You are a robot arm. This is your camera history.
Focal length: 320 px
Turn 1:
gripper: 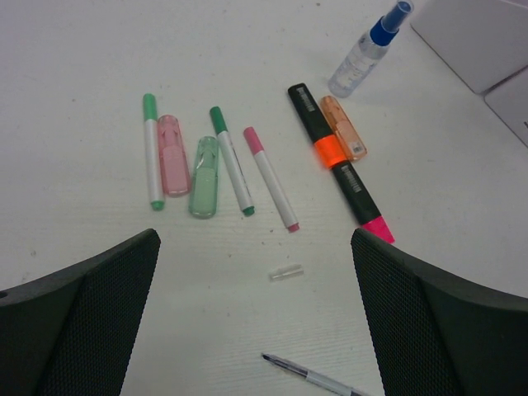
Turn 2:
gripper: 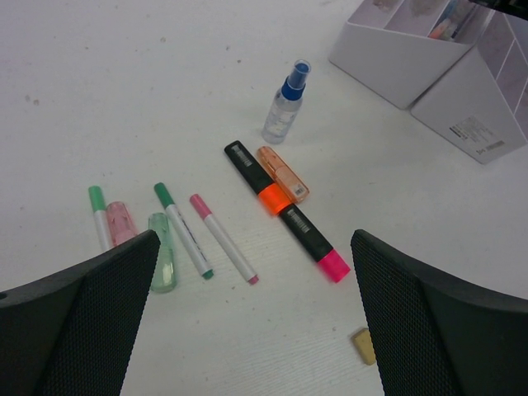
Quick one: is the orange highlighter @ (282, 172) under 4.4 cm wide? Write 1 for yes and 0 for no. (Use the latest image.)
1
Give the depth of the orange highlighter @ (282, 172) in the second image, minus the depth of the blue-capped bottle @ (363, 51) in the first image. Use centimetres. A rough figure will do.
7 cm
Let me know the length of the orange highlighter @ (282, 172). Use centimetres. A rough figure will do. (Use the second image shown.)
~9 cm
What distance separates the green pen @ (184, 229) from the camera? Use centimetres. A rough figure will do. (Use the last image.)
~36 cm
